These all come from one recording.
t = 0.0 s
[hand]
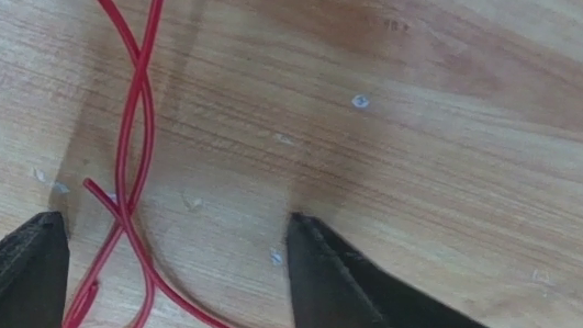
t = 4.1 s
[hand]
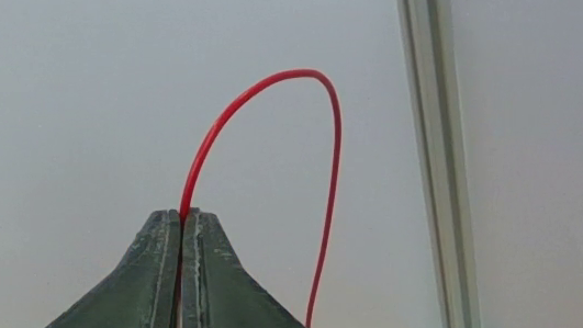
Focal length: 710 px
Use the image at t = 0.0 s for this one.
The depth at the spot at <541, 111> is 14.4 centimetres.
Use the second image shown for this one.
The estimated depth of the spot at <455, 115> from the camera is 63.9 centimetres.
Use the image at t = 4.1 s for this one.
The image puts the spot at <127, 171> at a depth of 56.9 centimetres.
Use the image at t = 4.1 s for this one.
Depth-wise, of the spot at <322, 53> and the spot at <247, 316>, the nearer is the spot at <247, 316>.
